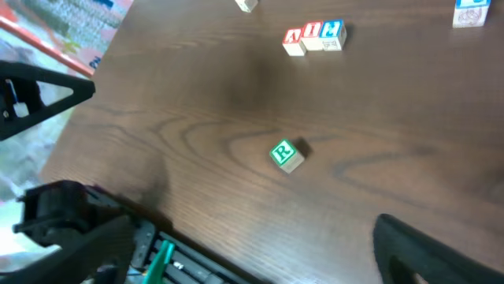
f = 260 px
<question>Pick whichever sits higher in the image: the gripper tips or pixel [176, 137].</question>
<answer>Pixel [176, 137] is higher in the image.</answer>
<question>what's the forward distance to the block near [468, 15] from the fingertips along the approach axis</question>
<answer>Approx. 25.6 centimeters.</answer>
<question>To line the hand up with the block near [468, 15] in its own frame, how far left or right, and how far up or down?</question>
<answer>Go 25.0 centimeters right and 8.1 centimeters up.</answer>
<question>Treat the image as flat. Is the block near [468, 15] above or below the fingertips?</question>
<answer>The block near [468, 15] appears above the fingertips in the image.</answer>
